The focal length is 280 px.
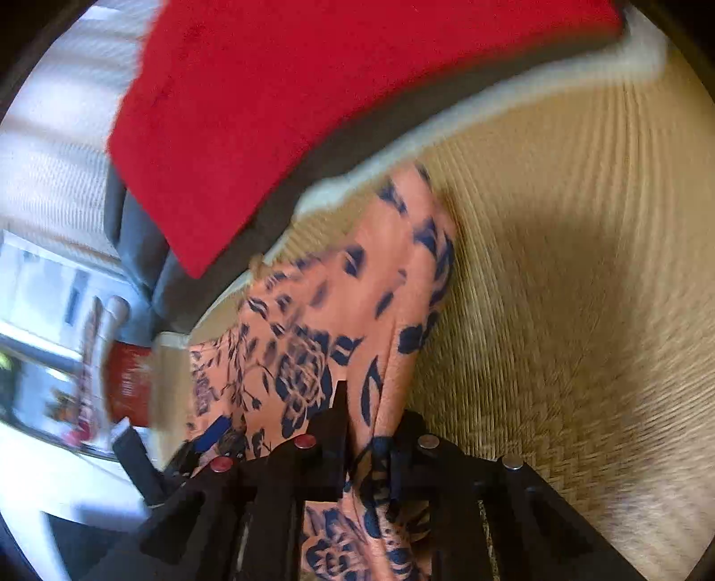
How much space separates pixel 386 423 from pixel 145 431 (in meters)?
1.094

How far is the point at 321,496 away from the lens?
0.069 meters

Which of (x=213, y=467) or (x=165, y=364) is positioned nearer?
(x=213, y=467)

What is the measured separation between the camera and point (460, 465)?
0.069m

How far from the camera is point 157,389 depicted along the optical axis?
75.5 centimetres

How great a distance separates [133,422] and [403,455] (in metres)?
1.063

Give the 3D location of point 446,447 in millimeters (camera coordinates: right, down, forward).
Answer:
(28, 44, 78)

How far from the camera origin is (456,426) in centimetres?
15.0

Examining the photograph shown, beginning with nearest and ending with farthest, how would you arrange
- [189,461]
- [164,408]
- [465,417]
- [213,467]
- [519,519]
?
1. [519,519]
2. [213,467]
3. [465,417]
4. [189,461]
5. [164,408]

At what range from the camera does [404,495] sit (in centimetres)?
6.6

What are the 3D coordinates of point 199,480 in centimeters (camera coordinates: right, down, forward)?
(-4.6, 4.9, 5.9)

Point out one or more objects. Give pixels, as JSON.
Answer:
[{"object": "mat", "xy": [557, 290]}]

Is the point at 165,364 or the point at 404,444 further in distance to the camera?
the point at 165,364

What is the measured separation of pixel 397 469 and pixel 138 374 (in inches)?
41.31

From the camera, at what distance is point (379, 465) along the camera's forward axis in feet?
0.276

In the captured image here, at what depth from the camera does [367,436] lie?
91mm

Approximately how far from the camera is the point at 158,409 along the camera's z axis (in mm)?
728
